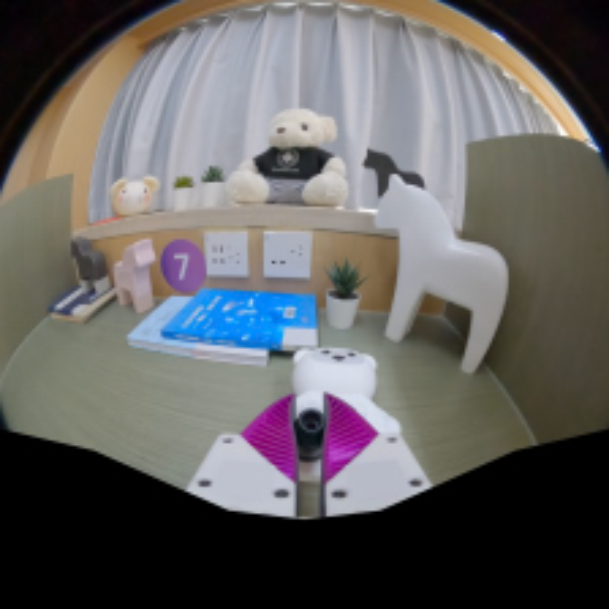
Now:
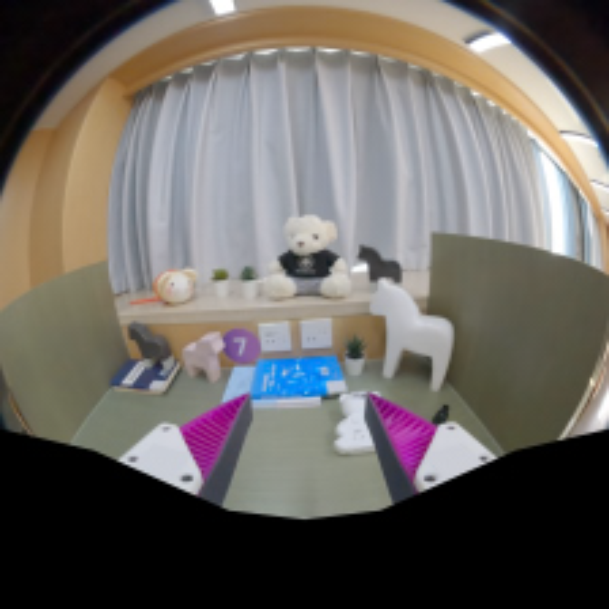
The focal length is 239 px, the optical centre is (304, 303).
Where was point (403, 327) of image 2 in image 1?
[427, 252]
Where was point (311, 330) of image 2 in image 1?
[279, 248]
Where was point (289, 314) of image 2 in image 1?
[250, 220]
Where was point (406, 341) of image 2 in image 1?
[430, 276]
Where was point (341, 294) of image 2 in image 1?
[331, 199]
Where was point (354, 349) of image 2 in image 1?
[343, 283]
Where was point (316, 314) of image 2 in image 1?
[290, 223]
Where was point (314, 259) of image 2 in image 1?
[299, 155]
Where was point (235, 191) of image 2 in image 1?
[230, 112]
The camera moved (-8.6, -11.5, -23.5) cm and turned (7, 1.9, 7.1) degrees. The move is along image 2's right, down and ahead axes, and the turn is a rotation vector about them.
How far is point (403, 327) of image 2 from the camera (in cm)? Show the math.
Same point in image 1: (427, 252)
Lens distortion: too large to triangulate
Depth by eye ≈ 54.5 cm
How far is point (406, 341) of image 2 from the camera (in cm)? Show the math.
Same point in image 1: (430, 276)
Lens distortion: too large to triangulate
Depth by eye ≈ 54.7 cm
